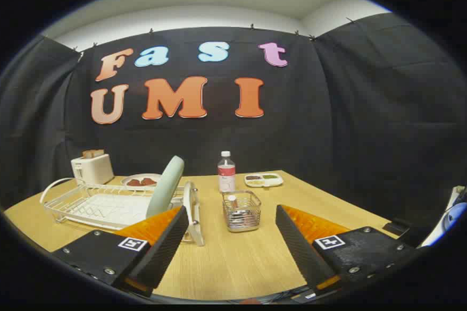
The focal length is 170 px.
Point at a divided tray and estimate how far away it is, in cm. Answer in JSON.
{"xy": [263, 179], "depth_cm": 68.8}
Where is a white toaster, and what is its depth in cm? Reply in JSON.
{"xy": [92, 167], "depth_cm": 54.4}
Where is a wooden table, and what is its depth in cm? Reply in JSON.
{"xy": [227, 264], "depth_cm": 23.9}
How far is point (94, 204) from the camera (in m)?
0.414
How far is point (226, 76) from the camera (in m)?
0.820
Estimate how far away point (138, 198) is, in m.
0.509
